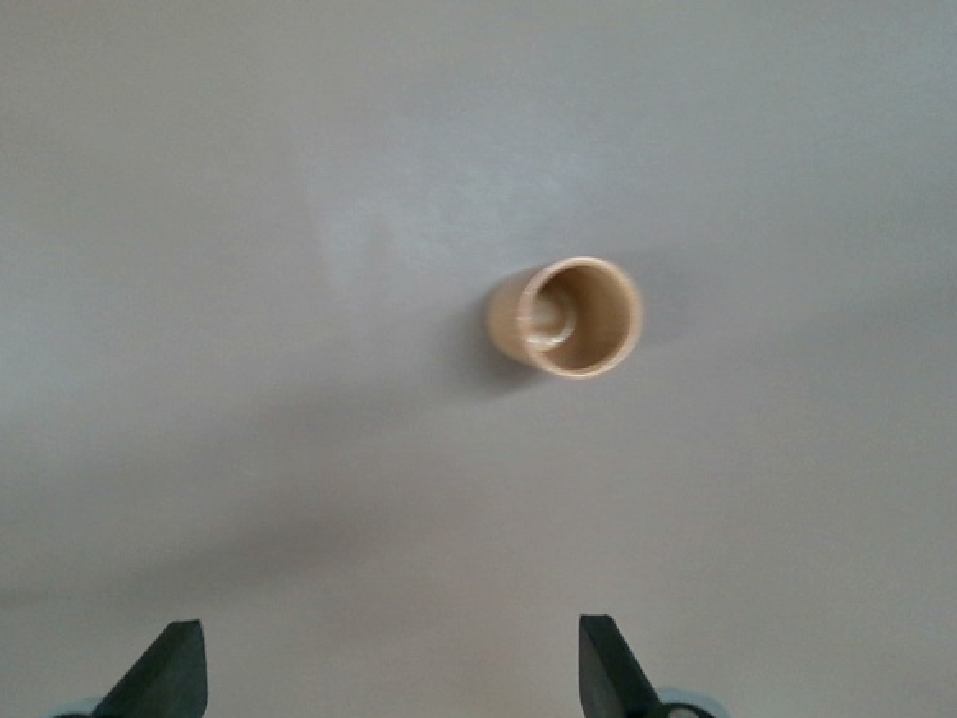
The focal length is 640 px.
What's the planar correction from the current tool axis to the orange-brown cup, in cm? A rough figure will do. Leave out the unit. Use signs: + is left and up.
(-12, +8)
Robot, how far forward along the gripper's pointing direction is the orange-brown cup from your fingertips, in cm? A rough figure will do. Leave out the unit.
36
